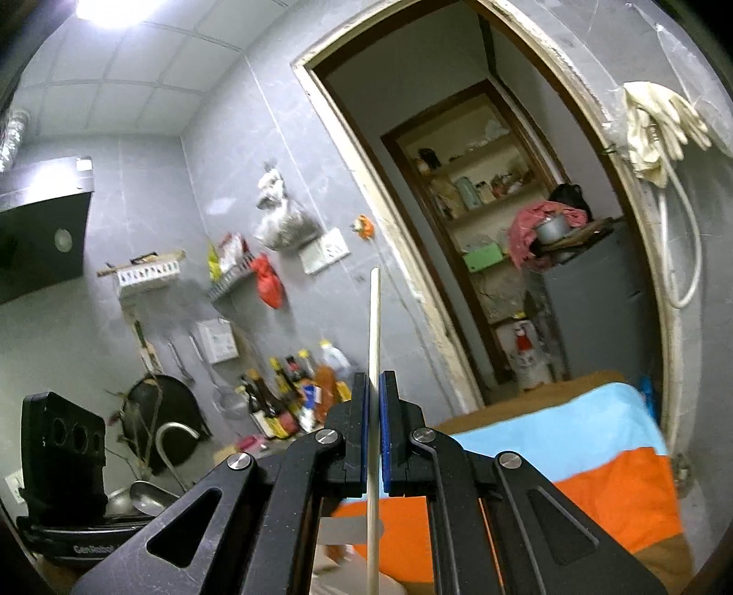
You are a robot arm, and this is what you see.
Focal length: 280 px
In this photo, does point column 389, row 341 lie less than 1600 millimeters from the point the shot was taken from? yes
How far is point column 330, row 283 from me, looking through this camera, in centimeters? 89.7
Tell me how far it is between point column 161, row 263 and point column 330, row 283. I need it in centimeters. 62.6
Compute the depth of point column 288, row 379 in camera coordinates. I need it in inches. 40.2
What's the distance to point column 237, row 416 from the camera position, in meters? 0.941
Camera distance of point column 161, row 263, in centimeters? 78.7
